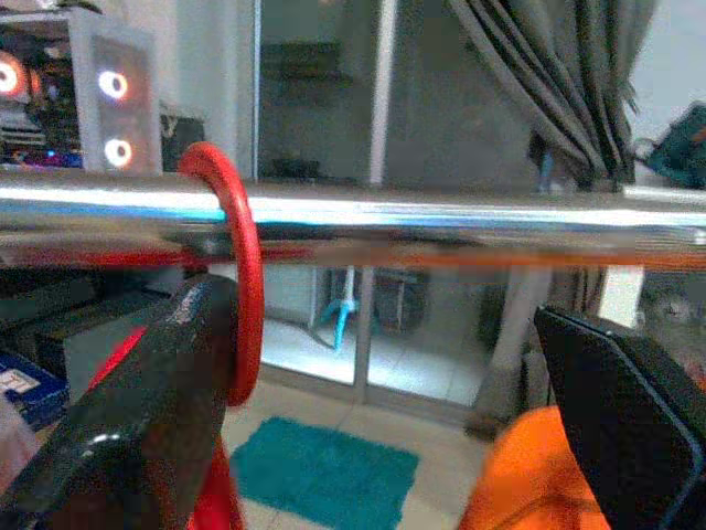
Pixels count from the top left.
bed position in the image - bed not visible
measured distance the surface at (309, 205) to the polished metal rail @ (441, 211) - 3.6 cm
